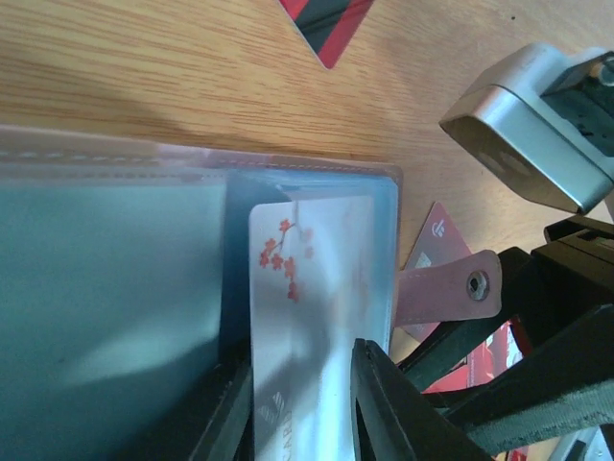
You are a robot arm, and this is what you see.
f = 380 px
If you slide a card upward over the picture from the bottom, which of the red VIP card seen at 327,23 or the white blossom-printed credit card seen at 310,245 disappears later? The red VIP card
If a pan meant to centre the card holder seen at 125,249 went the wrong way, which edge of the view would the card holder seen at 125,249 drift toward, right or left? Left
